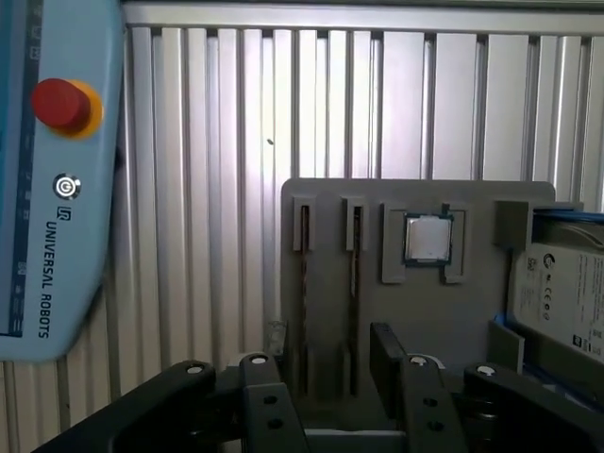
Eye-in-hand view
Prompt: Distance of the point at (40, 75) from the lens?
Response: Looks like 23.3 centimetres.

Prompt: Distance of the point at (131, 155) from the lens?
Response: Looks like 27.1 centimetres.

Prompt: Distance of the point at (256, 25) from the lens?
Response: Looks like 26.5 centimetres.

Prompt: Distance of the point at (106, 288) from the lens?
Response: Looks like 27.9 centimetres.

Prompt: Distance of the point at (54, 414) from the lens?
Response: Looks like 28.7 centimetres.

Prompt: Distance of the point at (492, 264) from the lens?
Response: Looks like 28.0 centimetres.

